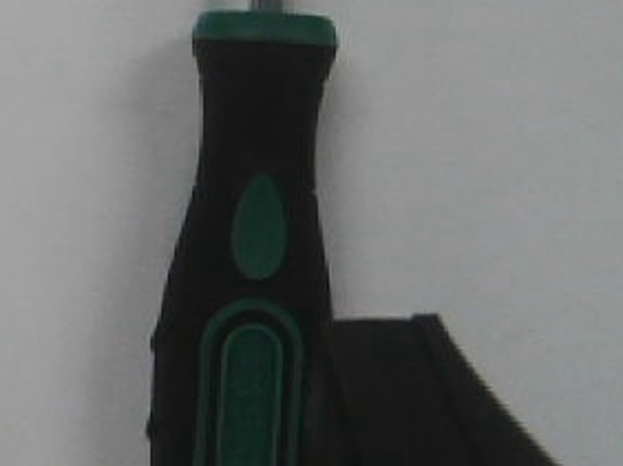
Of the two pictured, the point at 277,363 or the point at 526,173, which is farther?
the point at 526,173

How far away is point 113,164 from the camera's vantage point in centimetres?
21.1

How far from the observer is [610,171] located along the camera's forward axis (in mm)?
225

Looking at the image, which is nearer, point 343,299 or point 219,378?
point 219,378

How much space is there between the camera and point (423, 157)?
21.9 centimetres

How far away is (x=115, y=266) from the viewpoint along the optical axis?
213mm

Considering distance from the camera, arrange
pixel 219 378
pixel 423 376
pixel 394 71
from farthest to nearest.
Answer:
pixel 394 71 → pixel 219 378 → pixel 423 376

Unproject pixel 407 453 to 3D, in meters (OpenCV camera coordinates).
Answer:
(0.007, 0.017, 0.091)

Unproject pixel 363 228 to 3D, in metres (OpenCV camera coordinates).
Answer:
(0.010, -0.001, 0.218)

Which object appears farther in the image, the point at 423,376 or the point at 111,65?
the point at 111,65

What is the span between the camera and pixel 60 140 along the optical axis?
0.209m

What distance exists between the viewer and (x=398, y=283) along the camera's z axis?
0.221 meters

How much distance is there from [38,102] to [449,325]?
0.091m

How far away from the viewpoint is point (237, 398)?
0.624ft

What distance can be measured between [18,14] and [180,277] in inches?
2.39

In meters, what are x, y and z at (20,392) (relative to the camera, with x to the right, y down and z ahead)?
(-0.057, 0.032, 0.214)

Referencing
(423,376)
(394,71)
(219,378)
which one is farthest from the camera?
(394,71)

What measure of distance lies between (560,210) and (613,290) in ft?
0.062

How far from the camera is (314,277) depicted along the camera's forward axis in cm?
19.2

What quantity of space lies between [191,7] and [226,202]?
0.043 meters

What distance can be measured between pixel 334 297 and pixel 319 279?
0.025m

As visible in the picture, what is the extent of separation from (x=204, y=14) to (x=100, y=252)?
0.053 metres

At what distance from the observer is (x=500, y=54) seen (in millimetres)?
218
